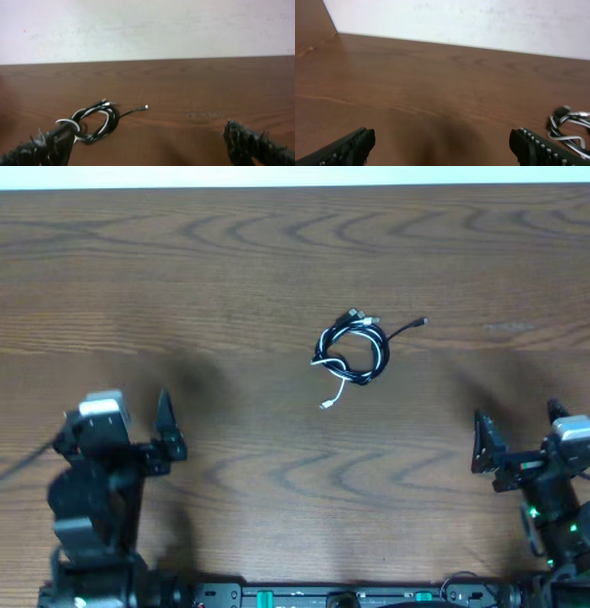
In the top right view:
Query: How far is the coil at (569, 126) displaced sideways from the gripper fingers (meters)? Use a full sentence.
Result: I need to move sideways to line up with the coil at (569, 126), and the move is 0.308 m right.
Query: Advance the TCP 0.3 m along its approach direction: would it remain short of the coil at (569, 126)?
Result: nope
